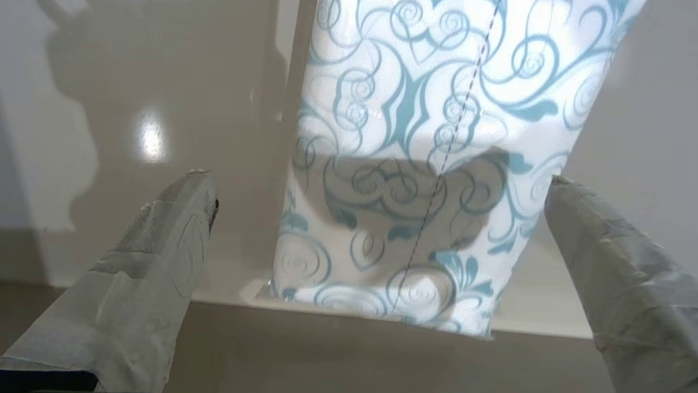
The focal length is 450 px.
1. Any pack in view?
yes
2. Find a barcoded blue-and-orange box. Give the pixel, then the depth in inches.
not in frame
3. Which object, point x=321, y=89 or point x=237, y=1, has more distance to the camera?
point x=237, y=1
